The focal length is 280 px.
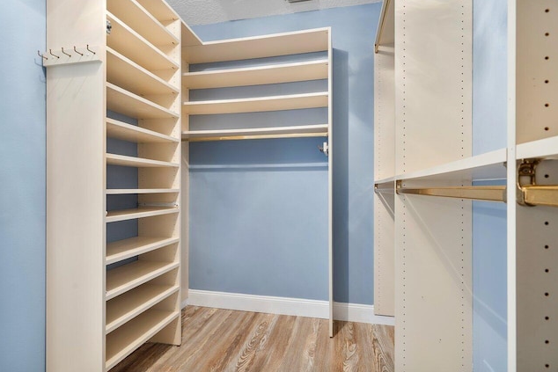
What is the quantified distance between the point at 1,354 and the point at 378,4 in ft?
10.2

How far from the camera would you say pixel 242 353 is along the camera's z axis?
1.75 m

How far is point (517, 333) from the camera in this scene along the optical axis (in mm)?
393

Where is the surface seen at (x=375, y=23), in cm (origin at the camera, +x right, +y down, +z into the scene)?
(76, -129, 218)

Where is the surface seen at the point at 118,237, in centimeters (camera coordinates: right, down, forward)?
(-107, 35, 184)

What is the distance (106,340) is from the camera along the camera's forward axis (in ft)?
5.01

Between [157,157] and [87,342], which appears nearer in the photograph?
[87,342]

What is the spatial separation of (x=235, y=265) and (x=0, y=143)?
67.3 inches

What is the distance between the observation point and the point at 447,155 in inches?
45.5

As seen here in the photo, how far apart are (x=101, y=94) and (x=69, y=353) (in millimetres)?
1250

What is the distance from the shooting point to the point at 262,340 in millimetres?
1902

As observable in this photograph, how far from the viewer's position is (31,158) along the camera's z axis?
1.31 metres

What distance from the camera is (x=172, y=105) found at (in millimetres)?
1870

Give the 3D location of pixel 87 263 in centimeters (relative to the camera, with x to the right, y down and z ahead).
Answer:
(-90, 36, 129)

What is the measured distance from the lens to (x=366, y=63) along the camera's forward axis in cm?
219

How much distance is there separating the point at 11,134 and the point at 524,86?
176 cm

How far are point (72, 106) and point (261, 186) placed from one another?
4.57 feet

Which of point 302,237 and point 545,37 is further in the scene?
point 302,237

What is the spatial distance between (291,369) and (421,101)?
1592 millimetres

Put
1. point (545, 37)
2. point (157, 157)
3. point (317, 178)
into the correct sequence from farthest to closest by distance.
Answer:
point (317, 178), point (157, 157), point (545, 37)

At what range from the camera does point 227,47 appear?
2181 millimetres

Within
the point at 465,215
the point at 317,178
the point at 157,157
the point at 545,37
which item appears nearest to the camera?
the point at 545,37
